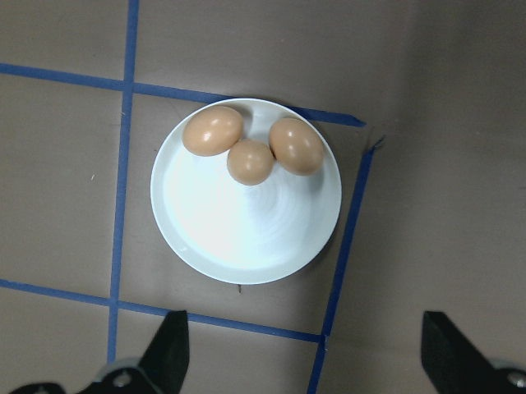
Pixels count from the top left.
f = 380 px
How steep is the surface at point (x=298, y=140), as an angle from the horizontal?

17 degrees

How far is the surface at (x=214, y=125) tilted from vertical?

71 degrees

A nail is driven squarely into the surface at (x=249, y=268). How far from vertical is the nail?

12 degrees

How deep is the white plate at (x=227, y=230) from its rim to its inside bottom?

0.5 inches

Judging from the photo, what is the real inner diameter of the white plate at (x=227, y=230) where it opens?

6.9 inches

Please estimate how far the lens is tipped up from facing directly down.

15 degrees

